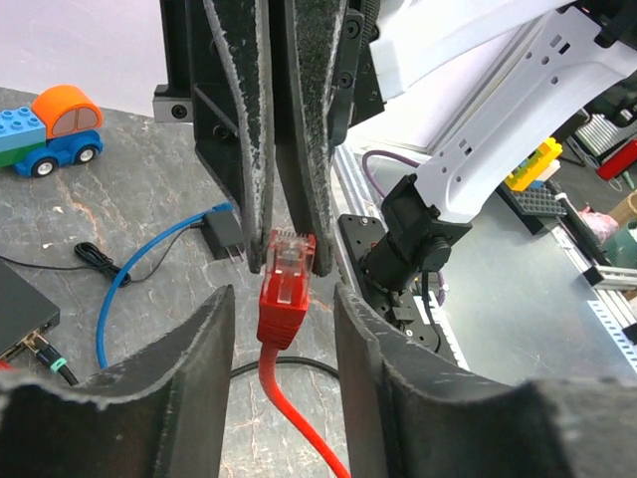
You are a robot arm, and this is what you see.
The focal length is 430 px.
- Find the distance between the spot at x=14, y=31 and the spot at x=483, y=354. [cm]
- approx. 70 centimeters
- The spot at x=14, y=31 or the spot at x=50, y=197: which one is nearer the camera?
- the spot at x=50, y=197
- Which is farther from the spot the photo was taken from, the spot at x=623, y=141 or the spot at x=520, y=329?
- the spot at x=623, y=141
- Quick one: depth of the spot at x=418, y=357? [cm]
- approx. 9 centimeters
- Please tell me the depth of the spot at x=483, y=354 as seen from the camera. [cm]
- approx. 56 centimeters
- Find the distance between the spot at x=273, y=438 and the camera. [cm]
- approx. 38 centimeters
